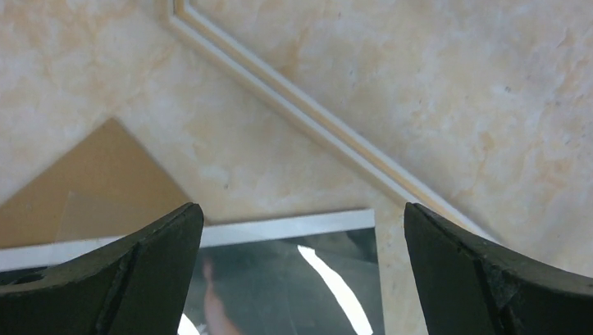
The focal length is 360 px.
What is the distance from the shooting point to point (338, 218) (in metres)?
0.317

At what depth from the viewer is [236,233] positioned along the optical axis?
30.6 centimetres

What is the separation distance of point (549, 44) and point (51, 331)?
1.444 feet

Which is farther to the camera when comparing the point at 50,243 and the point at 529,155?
the point at 529,155

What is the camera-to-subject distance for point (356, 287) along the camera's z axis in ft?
1.045

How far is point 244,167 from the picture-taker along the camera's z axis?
310 millimetres

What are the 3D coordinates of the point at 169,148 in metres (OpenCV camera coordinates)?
(-0.108, -0.016, 0.303)

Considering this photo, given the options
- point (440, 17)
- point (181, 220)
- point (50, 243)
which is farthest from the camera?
point (440, 17)

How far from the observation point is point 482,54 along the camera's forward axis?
0.339 metres

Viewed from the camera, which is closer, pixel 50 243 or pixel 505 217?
pixel 50 243

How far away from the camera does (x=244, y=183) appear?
310mm

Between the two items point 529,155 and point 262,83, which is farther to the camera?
point 529,155

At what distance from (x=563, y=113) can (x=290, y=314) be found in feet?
1.086

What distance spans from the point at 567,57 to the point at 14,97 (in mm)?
512

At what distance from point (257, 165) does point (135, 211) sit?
0.108 meters

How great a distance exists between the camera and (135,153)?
29.7 cm

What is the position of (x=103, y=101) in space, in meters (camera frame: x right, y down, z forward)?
(-0.162, -0.056, 0.297)

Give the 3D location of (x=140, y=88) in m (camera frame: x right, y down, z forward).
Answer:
(-0.132, -0.067, 0.301)

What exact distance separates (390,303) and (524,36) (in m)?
0.293

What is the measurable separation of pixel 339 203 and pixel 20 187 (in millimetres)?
265

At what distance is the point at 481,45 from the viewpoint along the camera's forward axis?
339 millimetres

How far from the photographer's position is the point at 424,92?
33.1cm

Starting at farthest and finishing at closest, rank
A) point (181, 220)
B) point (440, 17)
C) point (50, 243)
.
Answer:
1. point (440, 17)
2. point (50, 243)
3. point (181, 220)
